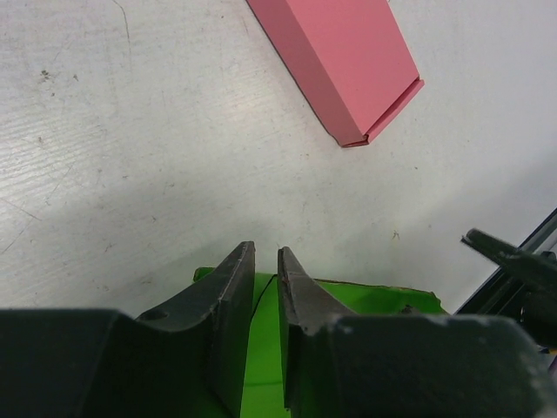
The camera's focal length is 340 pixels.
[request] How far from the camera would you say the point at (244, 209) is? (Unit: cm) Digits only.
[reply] 20.3
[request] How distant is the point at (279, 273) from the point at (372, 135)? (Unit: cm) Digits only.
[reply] 14.9
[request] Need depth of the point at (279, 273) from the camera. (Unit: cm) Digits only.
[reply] 10.8
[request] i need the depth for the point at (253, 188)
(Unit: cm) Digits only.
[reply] 20.6
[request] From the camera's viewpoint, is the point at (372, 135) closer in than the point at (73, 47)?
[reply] No.
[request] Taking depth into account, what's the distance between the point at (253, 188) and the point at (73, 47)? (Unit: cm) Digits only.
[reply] 11.3
